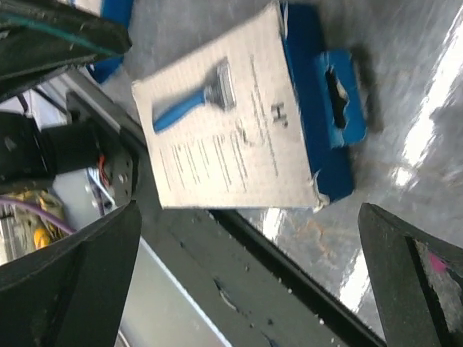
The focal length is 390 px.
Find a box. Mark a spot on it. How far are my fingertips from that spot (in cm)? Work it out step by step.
Where the fingertips would meet: at (249, 212), depth ≈ 14.9 cm
Box: at (272, 151), depth ≈ 23.0 cm
Forward = object depth − fingertip depth = 23.0 − 14.9 = 8.1 cm
Right of the fingertips ≈ 1.3 cm
Down from the fingertips ≈ -2.4 cm
Distance = √(forward² + right² + down²) = √(8.1² + 1.3² + (-2.4)²) = 8.5 cm
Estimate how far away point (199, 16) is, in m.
0.31
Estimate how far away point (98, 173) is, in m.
0.52
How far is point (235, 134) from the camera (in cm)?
25.2
